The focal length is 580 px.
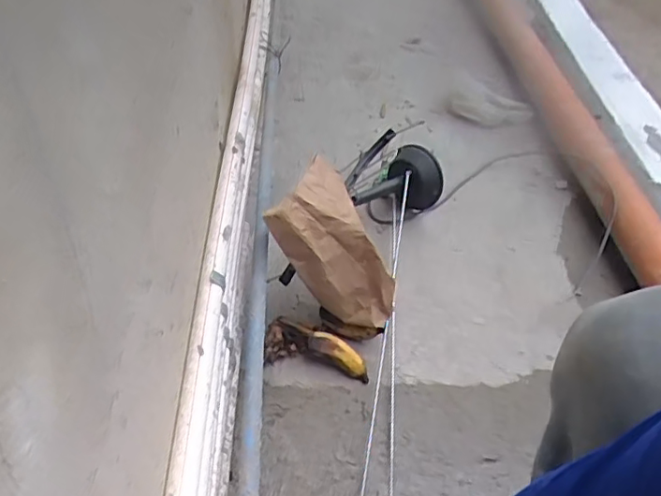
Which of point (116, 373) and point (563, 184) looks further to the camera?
point (563, 184)

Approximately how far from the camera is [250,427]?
61.6cm

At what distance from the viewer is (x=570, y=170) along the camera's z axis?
119.8cm

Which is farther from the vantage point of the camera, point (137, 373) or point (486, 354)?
point (486, 354)

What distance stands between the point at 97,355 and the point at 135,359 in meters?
0.08

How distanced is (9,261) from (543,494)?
29.5 cm

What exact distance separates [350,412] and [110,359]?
53.9 centimetres

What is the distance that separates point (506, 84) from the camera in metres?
1.32

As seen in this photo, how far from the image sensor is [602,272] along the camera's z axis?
3.430 ft

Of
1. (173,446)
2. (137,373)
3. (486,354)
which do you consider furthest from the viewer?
(486,354)

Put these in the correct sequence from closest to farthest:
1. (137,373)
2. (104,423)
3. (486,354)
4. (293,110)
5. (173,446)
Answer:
(104,423)
(137,373)
(173,446)
(486,354)
(293,110)

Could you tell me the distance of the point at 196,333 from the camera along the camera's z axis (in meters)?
0.55

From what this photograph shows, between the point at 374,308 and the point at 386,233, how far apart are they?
233mm

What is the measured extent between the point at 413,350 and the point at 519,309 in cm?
21.1

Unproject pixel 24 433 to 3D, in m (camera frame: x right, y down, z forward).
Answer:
(-0.104, 0.063, 0.199)

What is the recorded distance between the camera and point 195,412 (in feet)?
1.64

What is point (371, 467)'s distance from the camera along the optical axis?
0.76m

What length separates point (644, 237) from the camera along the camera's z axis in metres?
1.09

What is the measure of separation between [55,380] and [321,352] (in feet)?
2.03

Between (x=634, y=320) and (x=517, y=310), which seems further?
(x=517, y=310)

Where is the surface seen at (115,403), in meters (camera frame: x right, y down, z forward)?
(-0.121, 0.088, 0.328)

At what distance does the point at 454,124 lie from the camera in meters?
1.28

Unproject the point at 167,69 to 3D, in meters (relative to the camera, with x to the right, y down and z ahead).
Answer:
(-0.121, -0.132, 0.433)
